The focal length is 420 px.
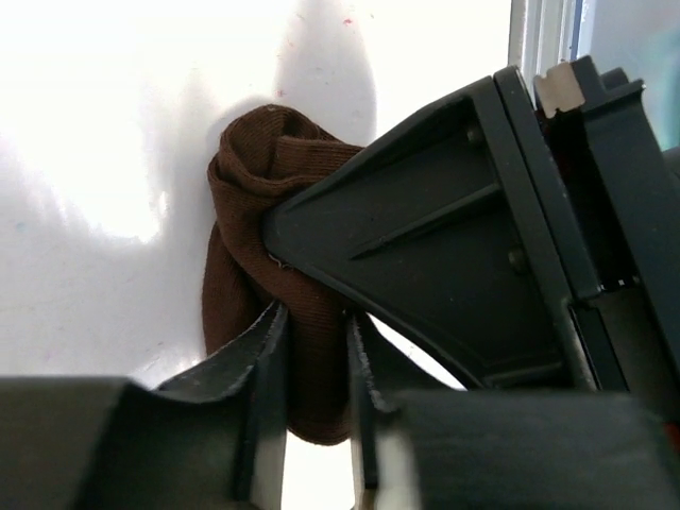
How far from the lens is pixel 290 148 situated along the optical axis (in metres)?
0.134

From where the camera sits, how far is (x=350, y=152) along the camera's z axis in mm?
130

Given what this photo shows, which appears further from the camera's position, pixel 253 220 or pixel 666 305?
pixel 253 220

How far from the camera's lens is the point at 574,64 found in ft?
0.249

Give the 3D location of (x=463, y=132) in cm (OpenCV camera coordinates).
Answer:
(2.9, -2.9, 9.6)

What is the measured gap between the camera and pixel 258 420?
0.286 ft

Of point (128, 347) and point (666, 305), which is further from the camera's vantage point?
point (128, 347)

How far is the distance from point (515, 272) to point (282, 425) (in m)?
0.077

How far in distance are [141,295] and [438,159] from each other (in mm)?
99

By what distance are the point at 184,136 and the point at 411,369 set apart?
3.93 inches

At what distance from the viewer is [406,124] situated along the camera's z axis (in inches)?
3.87

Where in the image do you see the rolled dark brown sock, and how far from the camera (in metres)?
(255,211), 0.130 metres

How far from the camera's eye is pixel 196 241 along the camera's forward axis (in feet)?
0.461

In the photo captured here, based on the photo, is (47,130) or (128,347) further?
(128,347)

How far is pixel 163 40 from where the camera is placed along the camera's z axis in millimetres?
122

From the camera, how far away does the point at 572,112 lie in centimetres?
7.7

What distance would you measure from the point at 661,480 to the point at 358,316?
0.094 m

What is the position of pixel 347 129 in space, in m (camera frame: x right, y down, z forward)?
(0.004, -0.054, 0.173)
